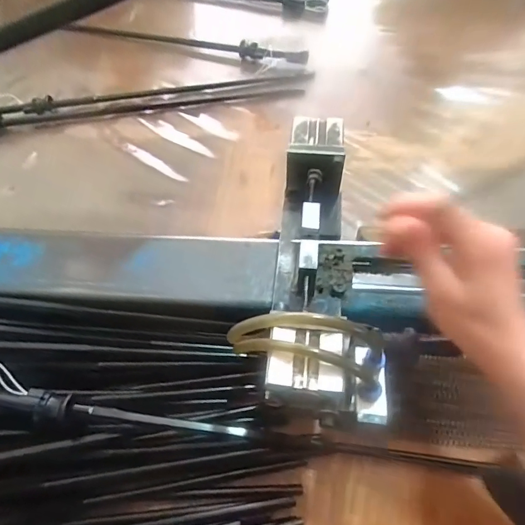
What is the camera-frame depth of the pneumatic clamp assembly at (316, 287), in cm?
36.5
